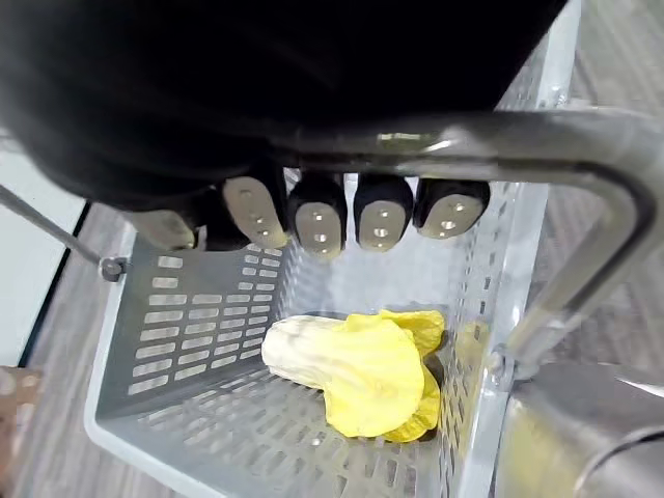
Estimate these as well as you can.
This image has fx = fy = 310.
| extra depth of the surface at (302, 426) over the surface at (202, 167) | 20.2 cm |
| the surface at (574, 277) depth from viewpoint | 6.2 cm |
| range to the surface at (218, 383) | 31.4 cm |
